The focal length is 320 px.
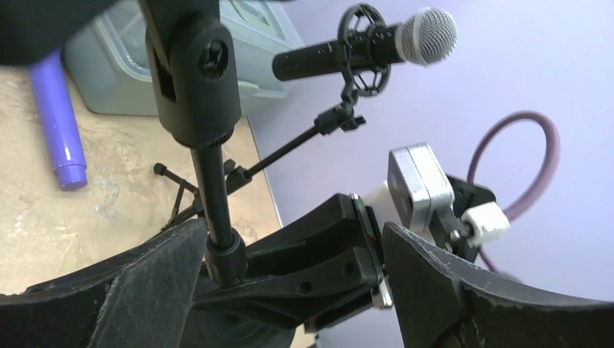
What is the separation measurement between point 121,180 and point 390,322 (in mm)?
510

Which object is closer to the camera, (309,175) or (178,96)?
(178,96)

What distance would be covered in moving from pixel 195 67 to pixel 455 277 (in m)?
0.089

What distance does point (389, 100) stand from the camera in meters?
0.651

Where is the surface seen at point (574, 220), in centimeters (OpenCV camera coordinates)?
(39.9, 6.9, 46.3)

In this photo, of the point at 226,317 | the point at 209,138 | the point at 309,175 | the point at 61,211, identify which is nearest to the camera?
the point at 209,138

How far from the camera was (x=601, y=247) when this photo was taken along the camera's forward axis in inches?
17.38

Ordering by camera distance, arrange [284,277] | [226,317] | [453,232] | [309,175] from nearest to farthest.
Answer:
[453,232], [284,277], [226,317], [309,175]

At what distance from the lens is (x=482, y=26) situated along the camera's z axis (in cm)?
57.6

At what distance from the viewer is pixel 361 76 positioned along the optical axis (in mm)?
364

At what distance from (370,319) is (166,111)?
2.000 feet

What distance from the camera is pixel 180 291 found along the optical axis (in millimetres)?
117

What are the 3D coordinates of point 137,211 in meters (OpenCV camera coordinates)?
(-0.227, 0.051, 0.423)

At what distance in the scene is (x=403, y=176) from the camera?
6.93 inches

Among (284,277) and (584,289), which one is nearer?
(284,277)

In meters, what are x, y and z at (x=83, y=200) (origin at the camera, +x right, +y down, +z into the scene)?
(-0.264, 0.032, 0.373)

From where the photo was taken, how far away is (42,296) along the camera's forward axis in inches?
2.46

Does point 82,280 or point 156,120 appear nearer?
point 82,280

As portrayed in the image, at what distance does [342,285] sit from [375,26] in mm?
257

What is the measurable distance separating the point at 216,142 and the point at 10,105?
15.72 inches

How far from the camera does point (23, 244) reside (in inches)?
12.12

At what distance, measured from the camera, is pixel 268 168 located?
2.610 ft

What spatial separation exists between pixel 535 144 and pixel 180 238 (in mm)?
574
